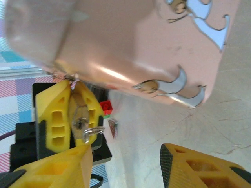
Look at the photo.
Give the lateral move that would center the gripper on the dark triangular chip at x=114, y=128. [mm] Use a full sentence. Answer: The horizontal offset in the image from the tool tip to the dark triangular chip at x=114, y=128 is 31 millimetres left.
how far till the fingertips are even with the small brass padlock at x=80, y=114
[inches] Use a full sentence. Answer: The approach-axis offset between the TCP and the small brass padlock at x=80, y=114 is 1.1 inches.
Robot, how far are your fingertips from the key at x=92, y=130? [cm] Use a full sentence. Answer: From the fingertips, the distance to the key at x=92, y=130 comes to 5.7 centimetres.
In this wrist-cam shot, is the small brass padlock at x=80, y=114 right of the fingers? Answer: No.
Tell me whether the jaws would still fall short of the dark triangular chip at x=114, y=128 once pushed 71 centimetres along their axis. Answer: No.
